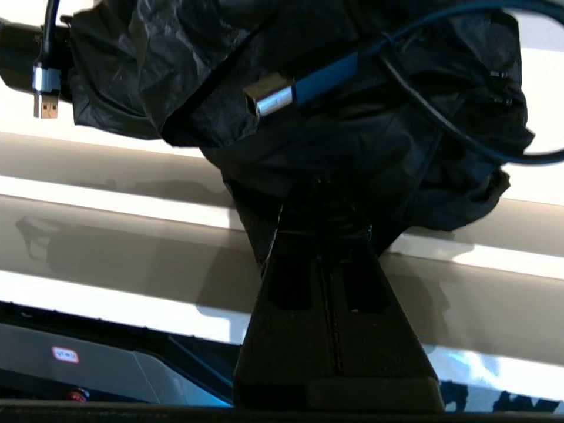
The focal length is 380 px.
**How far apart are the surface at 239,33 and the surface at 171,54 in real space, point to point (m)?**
0.025 m

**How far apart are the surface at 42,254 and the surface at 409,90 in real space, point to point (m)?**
0.173 m

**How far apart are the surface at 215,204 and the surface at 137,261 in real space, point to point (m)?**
0.050 m

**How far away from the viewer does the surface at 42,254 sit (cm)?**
17.4 cm

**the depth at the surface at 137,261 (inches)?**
6.9 in

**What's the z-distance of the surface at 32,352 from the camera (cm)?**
46.2 cm

